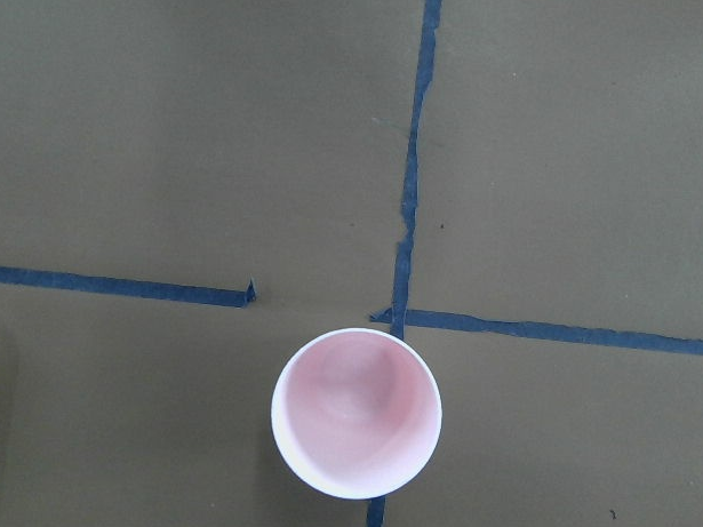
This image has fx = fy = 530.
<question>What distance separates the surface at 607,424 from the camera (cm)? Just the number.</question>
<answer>31.9</answer>
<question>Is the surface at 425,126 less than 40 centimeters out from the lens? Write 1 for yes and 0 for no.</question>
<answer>1</answer>
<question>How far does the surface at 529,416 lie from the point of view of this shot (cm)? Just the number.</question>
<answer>31.9</answer>
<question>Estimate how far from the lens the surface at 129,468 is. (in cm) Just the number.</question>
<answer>31.9</answer>
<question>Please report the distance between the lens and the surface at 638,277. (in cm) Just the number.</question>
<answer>32.0</answer>
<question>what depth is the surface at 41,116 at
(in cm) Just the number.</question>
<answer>32.1</answer>
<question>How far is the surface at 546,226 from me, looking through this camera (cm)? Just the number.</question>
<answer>32.0</answer>
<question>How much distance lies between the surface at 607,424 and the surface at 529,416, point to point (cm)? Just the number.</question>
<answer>4.8</answer>
